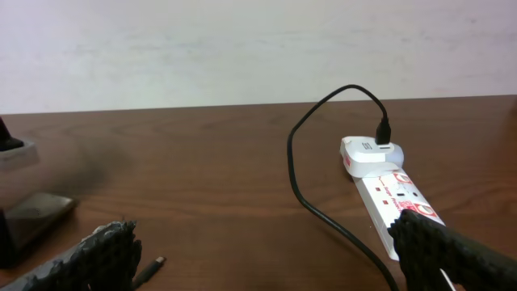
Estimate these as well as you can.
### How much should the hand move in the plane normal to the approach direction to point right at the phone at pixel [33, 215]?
28.7 centimetres left and 15.0 centimetres down

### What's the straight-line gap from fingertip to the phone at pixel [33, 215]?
37.7 centimetres

